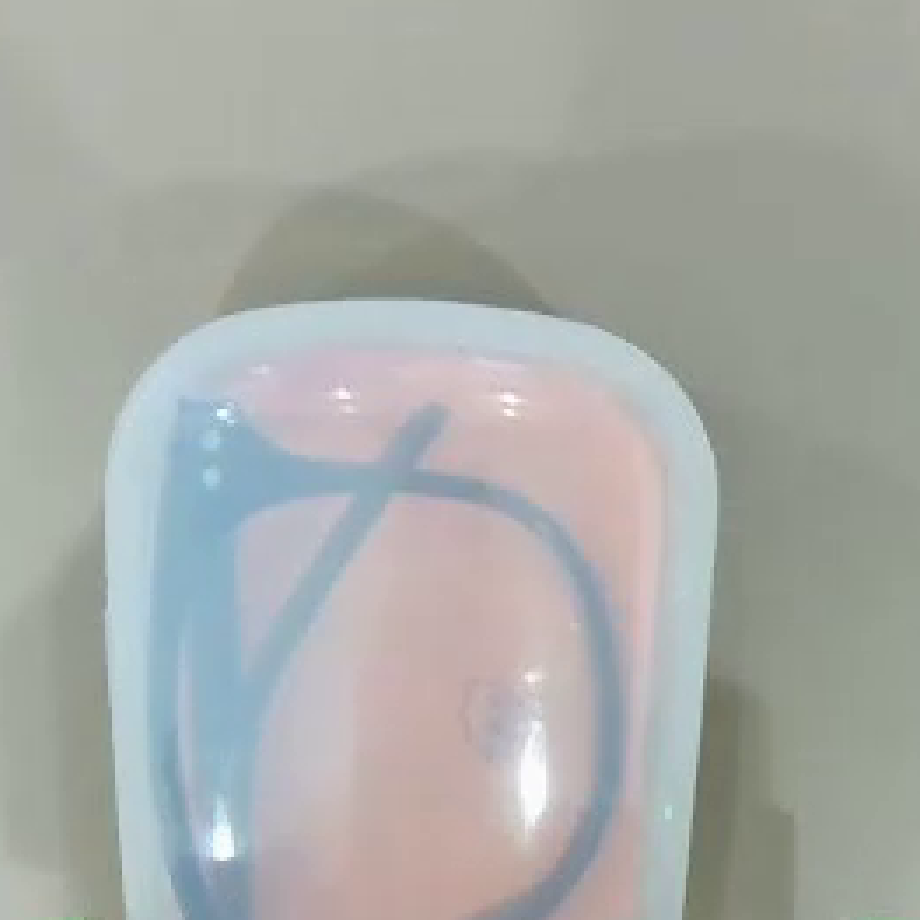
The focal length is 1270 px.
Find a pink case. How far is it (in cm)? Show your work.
Position in the image: (397, 876)
Edges: (120, 858), (687, 858)
Apparent span = 687 - 120 = 567 px
True span ≈ 6.4 cm
Depth = focal length * true span / apparent span = 1270 * 6.4 / 567 = 14.3 cm
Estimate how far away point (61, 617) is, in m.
0.145
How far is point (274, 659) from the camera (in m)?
0.133
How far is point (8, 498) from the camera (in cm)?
14.1
